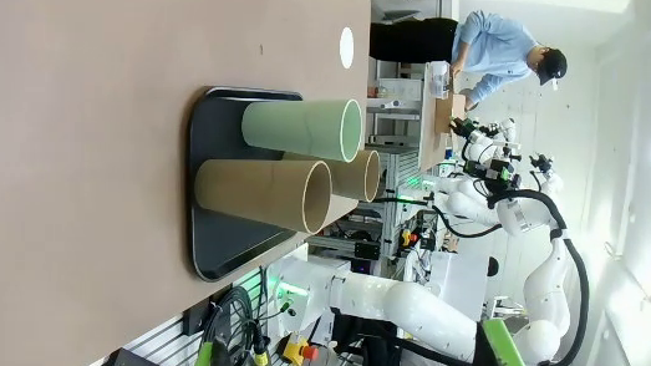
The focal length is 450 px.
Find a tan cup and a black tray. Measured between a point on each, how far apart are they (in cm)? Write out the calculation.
Tan cup: at (286, 194), depth ≈ 49.7 cm
Black tray: at (222, 242), depth ≈ 63.3 cm
Difference in the image plane ≈ 12.2 cm
Depth difference = 63.3 − 49.7 = 13.6 cm
Distance = √(difference in the image plane² + depth difference²) = √(12.2² + 13.6²) = 18.3 cm
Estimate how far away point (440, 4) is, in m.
3.59
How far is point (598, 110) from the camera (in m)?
4.30
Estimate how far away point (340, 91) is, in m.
1.01
